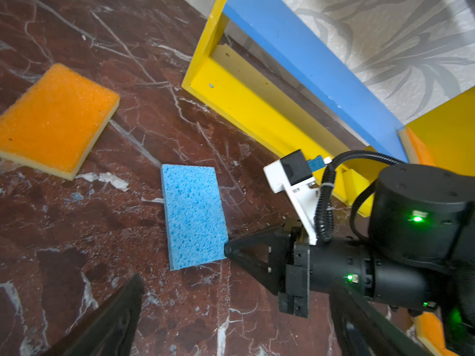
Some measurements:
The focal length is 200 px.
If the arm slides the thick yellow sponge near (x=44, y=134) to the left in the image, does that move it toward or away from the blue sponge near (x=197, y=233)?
away from
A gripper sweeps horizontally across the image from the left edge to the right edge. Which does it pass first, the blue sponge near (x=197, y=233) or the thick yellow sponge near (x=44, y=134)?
the thick yellow sponge
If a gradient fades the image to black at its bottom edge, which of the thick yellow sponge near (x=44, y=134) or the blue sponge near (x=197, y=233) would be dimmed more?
the blue sponge
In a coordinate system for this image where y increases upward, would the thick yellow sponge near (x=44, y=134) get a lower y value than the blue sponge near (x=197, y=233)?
no
